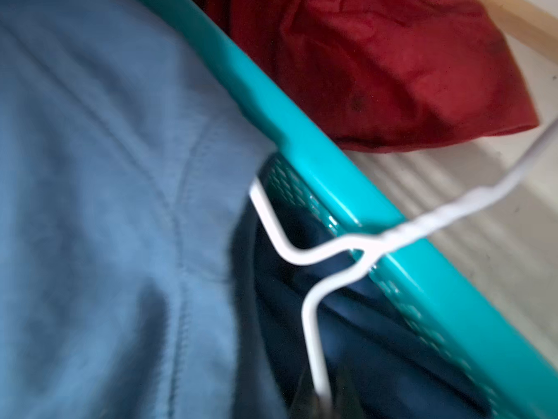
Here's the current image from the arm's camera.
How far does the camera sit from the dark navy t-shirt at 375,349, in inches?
around 3.8 inches
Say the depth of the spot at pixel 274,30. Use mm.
around 192 millimetres
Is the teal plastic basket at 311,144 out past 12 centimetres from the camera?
no
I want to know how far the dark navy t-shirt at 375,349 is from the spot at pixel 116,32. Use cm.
around 12.4 centimetres
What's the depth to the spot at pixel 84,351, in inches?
around 3.1 inches
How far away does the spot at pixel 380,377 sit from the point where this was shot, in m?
around 0.091 metres
